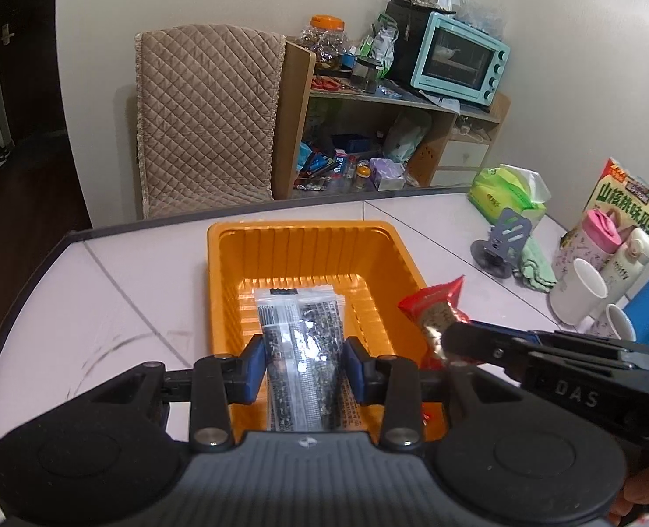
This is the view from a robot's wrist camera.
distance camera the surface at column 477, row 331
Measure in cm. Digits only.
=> 15.7
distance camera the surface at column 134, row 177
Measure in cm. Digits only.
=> 111.4
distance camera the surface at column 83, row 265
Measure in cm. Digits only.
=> 32.9
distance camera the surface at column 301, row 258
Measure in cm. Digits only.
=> 37.4
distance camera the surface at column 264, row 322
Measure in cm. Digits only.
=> 14.9
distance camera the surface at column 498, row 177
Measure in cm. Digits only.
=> 56.4
